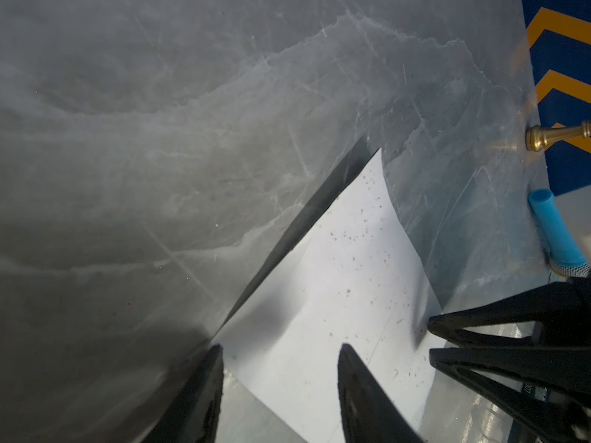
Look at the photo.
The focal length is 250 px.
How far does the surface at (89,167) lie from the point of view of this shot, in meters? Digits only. 0.071
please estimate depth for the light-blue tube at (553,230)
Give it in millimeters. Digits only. 346
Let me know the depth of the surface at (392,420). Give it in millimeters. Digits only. 65
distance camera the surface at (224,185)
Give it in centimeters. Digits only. 9.6
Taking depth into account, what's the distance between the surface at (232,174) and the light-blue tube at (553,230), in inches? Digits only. 17.4
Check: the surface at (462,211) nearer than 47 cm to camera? Yes.
